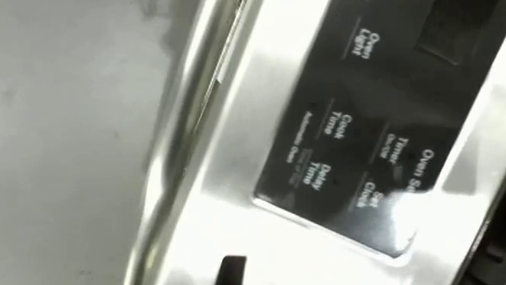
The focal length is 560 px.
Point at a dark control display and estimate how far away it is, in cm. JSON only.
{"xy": [409, 36], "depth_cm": 24.8}
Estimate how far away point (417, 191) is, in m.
0.262
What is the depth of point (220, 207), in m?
0.264
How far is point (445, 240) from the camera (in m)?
0.264
